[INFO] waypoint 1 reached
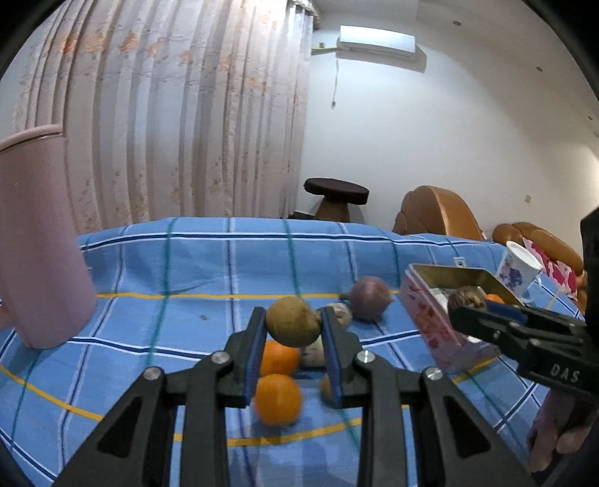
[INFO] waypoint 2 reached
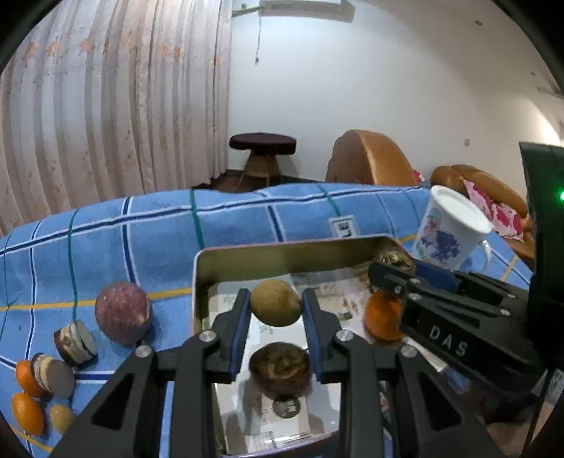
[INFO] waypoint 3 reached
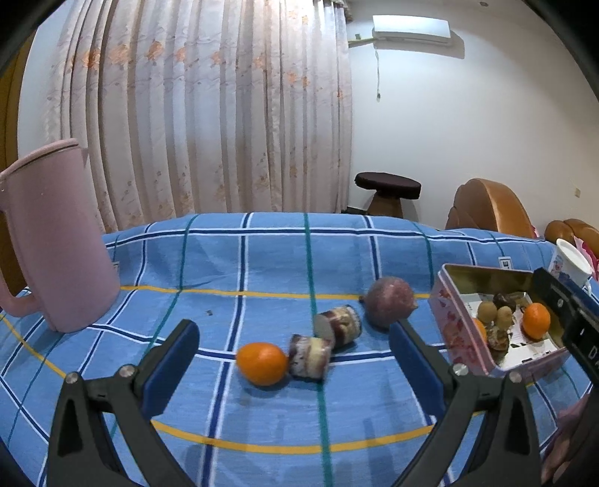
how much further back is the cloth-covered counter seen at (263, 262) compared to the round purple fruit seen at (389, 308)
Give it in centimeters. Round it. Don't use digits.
Eight centimetres
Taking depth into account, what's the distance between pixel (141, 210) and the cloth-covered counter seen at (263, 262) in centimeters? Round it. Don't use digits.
Seventy-seven centimetres
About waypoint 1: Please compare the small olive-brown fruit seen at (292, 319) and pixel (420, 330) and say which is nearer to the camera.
The small olive-brown fruit seen at (292, 319)
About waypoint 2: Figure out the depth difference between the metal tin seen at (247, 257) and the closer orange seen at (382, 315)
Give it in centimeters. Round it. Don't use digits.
Four centimetres
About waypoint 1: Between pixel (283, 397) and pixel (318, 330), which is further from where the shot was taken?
Pixel (283, 397)
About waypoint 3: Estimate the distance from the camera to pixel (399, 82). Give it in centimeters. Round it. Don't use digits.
One hundred sixty-four centimetres
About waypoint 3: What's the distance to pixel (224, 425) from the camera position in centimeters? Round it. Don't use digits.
Twelve centimetres
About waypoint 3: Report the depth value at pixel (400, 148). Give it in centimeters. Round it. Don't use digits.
Two hundred centimetres
